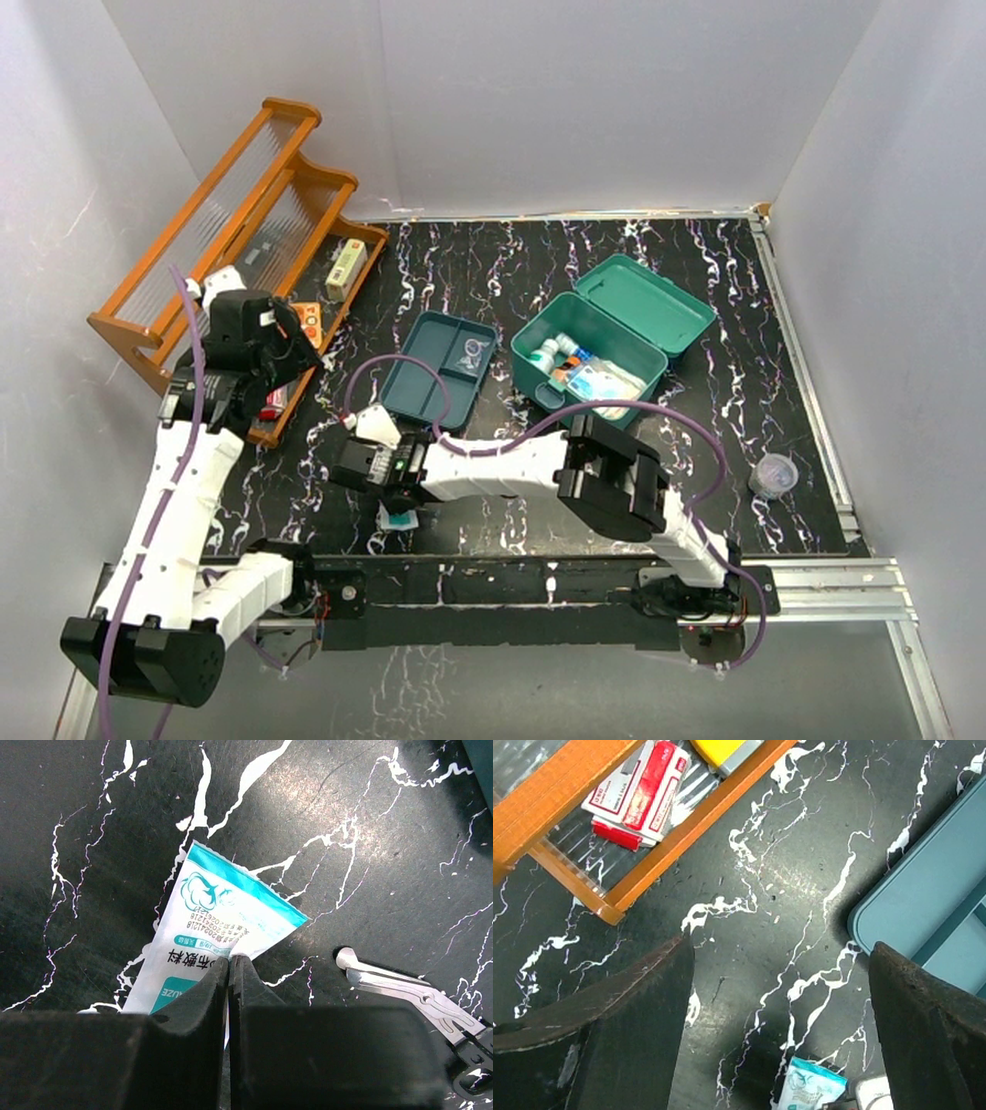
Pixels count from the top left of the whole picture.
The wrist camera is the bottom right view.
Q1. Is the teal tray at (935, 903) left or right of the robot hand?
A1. Right, as far as I can tell.

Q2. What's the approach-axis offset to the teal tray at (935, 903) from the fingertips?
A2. Approx. 17.1 cm.

